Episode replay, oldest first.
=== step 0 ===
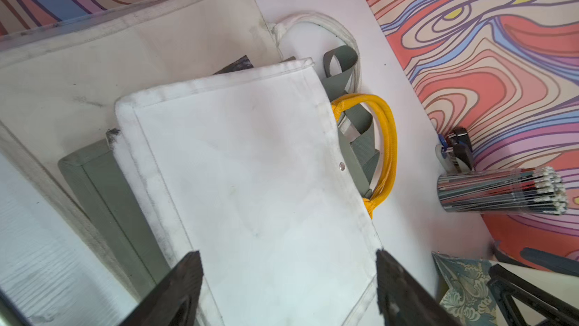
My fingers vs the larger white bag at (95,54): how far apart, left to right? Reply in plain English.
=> Roughly 20.1 cm left.
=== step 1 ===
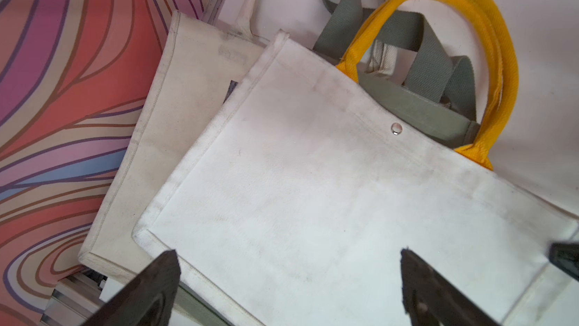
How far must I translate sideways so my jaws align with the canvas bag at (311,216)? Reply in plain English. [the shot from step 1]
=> Estimate: 2.4 cm right.
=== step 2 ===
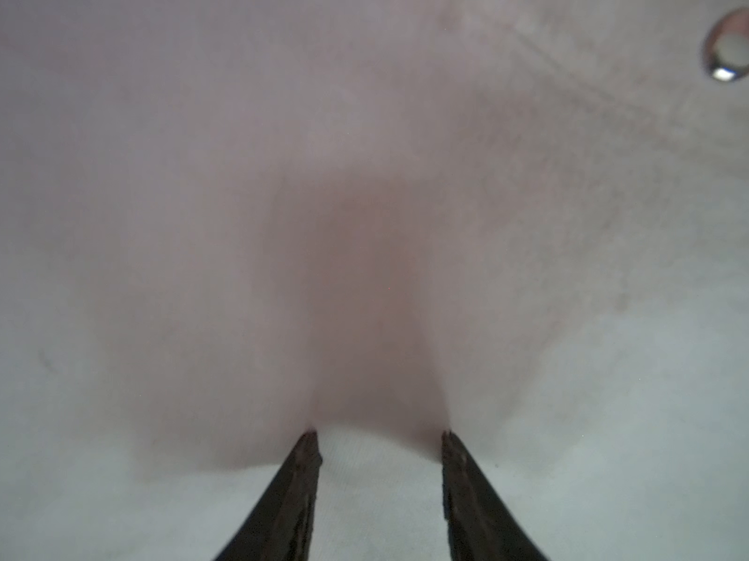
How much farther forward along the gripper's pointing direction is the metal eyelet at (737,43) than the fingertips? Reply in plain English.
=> 1.6 cm ahead.
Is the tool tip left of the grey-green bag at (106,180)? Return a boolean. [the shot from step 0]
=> false
